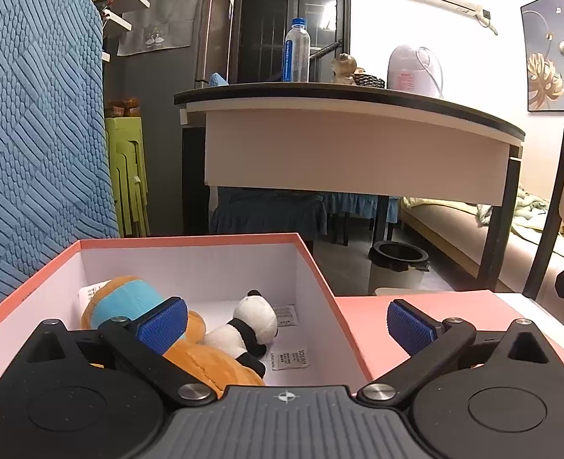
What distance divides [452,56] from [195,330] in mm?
2731

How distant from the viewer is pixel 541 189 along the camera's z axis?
1.738 m

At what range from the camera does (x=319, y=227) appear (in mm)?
1231

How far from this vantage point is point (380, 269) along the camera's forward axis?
1.082 metres

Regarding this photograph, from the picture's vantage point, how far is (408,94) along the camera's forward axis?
0.449 meters

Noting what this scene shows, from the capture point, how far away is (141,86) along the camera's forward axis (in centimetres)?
165.0

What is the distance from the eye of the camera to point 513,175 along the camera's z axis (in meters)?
0.588

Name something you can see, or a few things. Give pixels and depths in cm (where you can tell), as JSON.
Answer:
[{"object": "blue cap", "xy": [122, 307], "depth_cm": 24.3}, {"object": "water bottle", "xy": [297, 51]}, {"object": "pink box", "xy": [323, 276]}, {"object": "small panda plush", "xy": [250, 324], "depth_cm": 33.5}, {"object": "white packet", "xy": [90, 292]}, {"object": "black bin", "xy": [398, 263], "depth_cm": 103.4}]

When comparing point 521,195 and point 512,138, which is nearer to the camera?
point 512,138

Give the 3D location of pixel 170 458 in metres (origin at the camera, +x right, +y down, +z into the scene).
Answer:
(-0.019, 0.039, 0.040)

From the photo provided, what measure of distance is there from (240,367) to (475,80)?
2.808 meters

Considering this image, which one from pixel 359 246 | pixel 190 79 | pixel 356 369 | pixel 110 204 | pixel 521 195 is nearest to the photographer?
pixel 356 369

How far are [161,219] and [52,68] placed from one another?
164.6 cm

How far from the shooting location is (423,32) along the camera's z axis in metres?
1.984

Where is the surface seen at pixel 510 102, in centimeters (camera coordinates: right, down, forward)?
(198.6, -110.2, 203.5)

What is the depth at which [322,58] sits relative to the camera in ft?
7.448

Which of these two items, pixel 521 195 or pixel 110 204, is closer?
pixel 110 204

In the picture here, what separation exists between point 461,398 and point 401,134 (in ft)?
1.881
